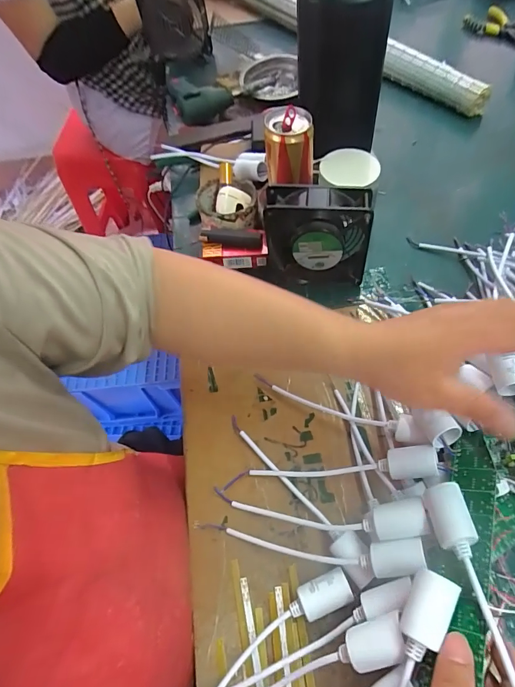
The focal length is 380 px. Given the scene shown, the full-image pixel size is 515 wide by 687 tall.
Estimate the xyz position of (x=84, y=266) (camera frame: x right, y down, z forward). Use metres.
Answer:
(-0.123, -0.053, 0.309)

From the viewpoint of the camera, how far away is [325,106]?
0.654 m

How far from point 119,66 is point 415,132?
71.7cm

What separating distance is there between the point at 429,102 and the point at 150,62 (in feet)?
2.116

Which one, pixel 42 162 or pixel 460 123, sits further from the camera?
pixel 42 162

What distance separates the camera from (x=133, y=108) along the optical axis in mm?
1065

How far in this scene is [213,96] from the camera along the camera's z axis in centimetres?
70.5

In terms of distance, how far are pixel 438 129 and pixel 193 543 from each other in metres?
0.746

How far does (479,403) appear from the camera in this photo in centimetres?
23.3

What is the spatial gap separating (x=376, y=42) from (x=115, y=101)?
29.29 inches

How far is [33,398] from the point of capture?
26.5 cm

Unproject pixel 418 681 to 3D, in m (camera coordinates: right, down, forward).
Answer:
(0.106, 0.222, 0.218)

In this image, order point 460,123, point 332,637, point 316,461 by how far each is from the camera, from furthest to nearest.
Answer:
point 460,123, point 316,461, point 332,637

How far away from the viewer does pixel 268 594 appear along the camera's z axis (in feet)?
1.064

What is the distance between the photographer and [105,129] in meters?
1.111

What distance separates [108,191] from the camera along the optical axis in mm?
1291

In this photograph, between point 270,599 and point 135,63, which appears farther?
point 135,63

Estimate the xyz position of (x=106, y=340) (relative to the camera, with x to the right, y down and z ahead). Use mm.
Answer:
(-121, 2, 339)

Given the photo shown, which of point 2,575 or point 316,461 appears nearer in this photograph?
point 2,575

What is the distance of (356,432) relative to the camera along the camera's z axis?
39.0cm

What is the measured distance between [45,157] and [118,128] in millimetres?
938

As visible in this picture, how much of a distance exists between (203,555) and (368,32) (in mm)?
650

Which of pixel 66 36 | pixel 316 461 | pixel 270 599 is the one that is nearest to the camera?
pixel 270 599
